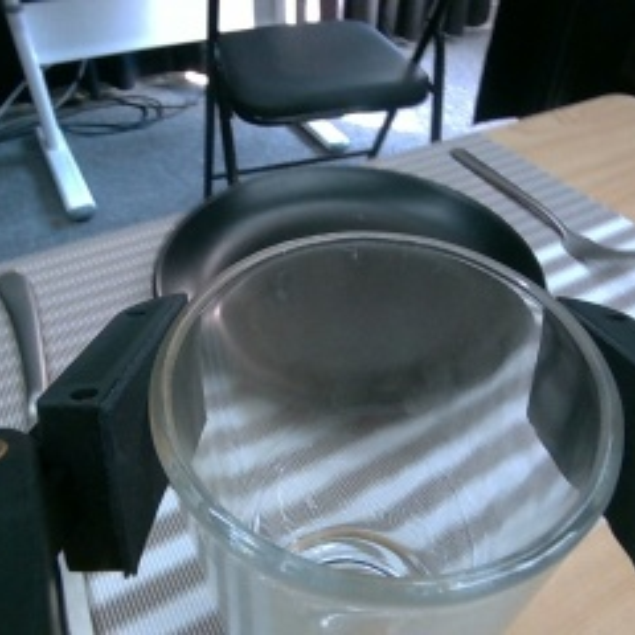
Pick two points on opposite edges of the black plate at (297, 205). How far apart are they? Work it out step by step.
Actual span ≈ 19.9 cm
Edge pixels: (174, 233), (507, 223)
Span in the image = √((507 - 174)² + (233 - 223)²) = 333 px
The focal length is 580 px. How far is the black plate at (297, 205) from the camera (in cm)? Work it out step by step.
Depth = focal length · actual span / span in the image = 580 · 19.9 / 333 = 34.7 cm
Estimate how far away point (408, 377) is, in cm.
12.6
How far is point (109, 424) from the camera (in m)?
0.070
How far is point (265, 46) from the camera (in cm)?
108.9
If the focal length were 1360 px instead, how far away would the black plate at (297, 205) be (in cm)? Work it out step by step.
Depth = focal length · actual span / span in the image = 1360 · 19.9 / 333 = 81.3 cm
